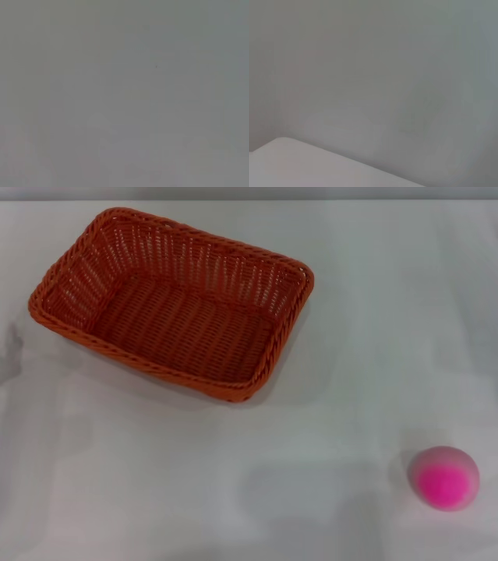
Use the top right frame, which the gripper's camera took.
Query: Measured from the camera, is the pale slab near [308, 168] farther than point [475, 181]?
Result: No.
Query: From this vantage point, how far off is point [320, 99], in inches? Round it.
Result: 18
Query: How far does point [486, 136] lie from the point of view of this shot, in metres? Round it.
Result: 0.45
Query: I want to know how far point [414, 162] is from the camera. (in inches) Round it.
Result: 18
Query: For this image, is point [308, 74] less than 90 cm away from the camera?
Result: Yes.
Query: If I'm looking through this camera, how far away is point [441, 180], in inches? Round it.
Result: 18
